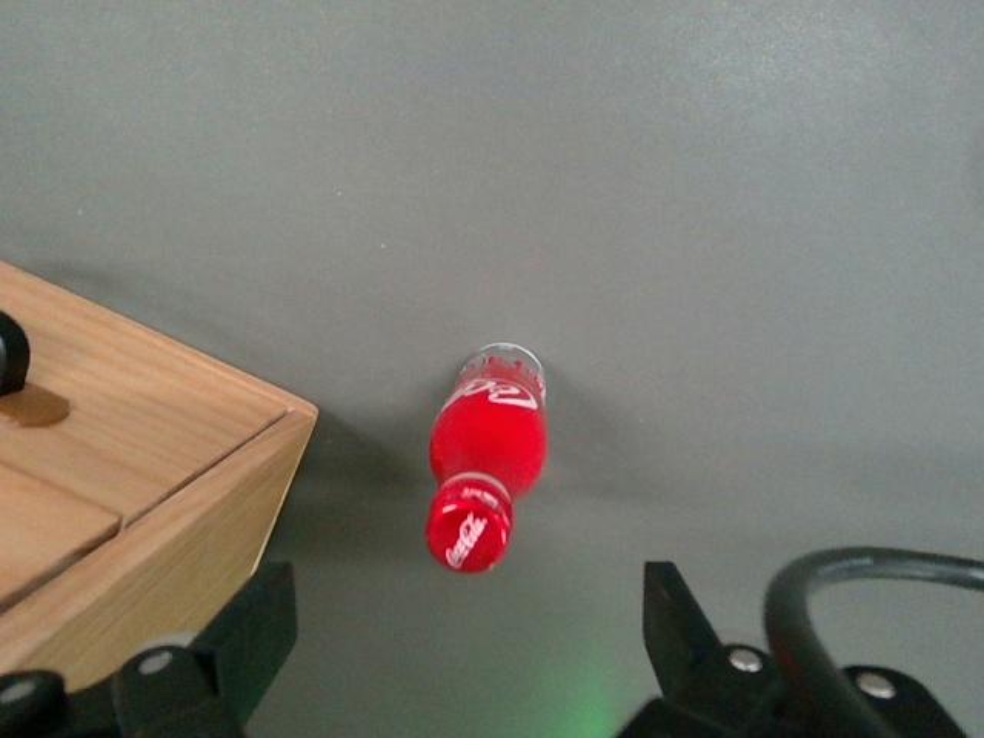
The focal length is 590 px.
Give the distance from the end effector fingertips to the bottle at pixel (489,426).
94 millimetres
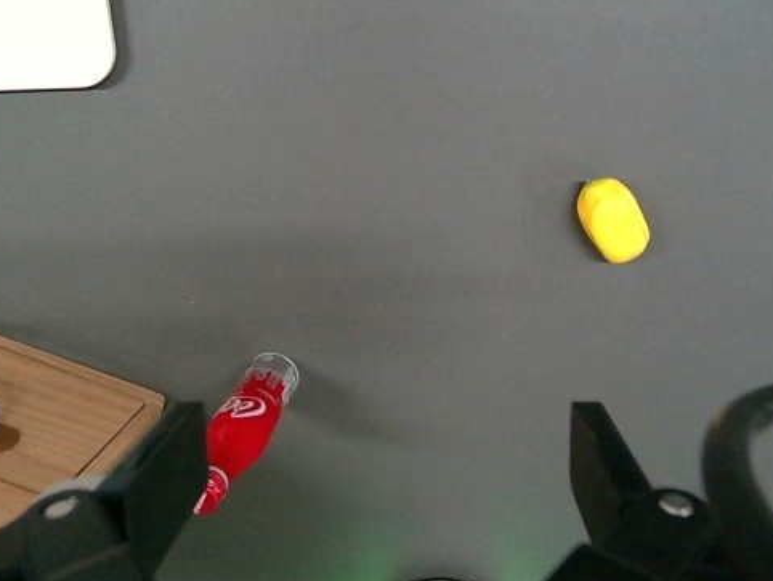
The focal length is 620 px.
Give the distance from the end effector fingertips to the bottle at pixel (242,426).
409 millimetres
